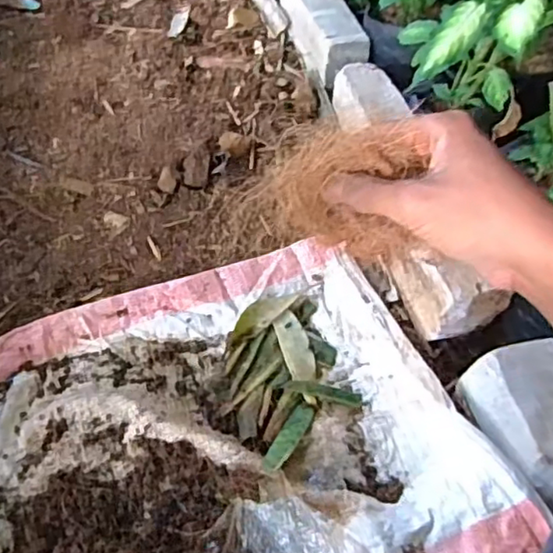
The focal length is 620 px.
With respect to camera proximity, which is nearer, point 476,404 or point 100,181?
point 476,404

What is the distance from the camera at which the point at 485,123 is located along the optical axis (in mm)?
974

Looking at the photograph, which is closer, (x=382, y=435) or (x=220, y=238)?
(x=382, y=435)

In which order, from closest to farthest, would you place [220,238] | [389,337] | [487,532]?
1. [487,532]
2. [389,337]
3. [220,238]

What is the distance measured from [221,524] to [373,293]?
1.243 ft

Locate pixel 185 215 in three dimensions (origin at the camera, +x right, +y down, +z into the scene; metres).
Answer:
(-0.152, -0.102, 1.008)

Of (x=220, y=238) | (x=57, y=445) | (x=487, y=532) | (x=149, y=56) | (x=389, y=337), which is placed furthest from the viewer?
(x=149, y=56)

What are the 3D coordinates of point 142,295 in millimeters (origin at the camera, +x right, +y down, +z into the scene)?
(-199, 28, 896)

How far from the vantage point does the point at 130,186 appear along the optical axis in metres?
1.041

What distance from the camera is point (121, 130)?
1116 mm

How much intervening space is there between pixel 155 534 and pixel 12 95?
2.870 feet

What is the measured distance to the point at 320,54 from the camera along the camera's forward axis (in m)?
1.095

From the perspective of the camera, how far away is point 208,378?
0.842 metres

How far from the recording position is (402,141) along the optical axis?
1.142 ft

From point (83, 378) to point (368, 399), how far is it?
0.384 metres

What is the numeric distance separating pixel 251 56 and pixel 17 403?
787mm

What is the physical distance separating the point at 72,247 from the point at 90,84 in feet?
1.379

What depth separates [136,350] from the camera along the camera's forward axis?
2.812ft

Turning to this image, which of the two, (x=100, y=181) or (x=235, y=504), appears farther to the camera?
(x=100, y=181)

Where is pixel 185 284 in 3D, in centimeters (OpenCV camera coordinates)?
(-13.7, 1.2, 91.1)

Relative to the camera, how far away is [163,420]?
783mm

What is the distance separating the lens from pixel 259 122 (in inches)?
44.21

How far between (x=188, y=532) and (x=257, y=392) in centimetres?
19.7
